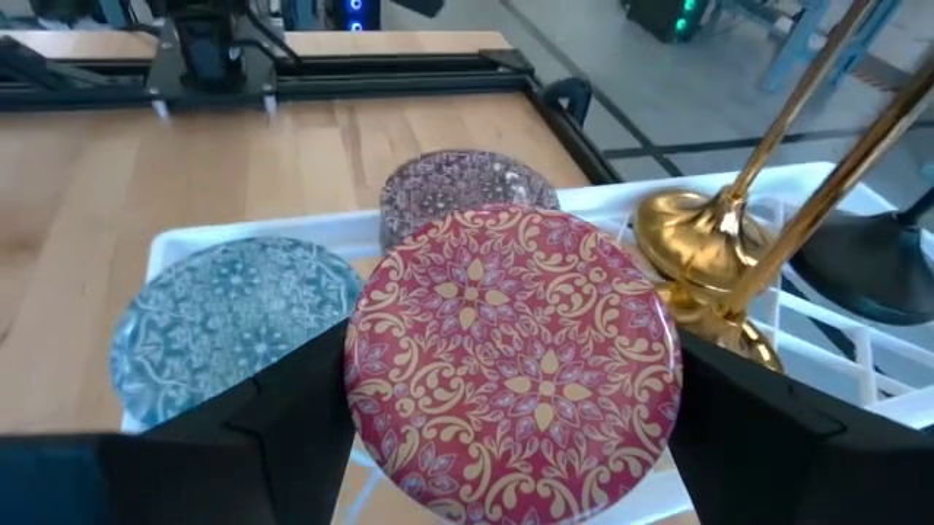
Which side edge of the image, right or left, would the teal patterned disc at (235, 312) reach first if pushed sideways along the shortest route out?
left
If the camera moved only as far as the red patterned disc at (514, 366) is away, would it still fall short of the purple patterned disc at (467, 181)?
yes
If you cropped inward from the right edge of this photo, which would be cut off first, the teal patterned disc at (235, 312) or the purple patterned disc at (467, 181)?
the purple patterned disc
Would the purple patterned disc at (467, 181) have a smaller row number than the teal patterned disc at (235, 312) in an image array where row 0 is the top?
yes
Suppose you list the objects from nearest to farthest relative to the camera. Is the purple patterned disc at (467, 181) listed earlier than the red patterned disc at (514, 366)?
no
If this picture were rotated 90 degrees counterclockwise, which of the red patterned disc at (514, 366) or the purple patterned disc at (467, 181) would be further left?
the purple patterned disc
